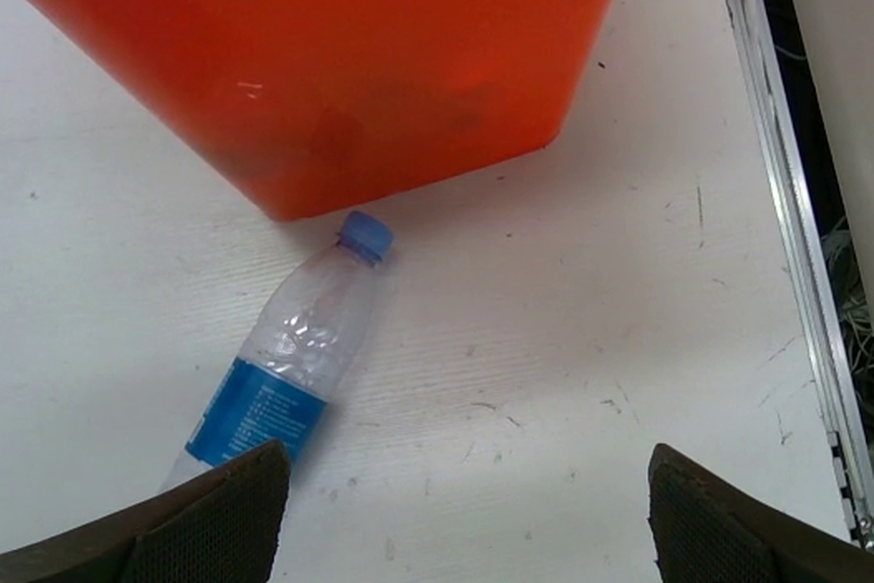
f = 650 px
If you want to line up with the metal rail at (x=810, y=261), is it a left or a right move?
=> Right.
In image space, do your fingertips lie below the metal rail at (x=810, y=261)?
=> Yes.
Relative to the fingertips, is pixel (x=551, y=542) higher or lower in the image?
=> Lower.
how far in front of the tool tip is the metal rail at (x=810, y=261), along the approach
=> 0.297 m.
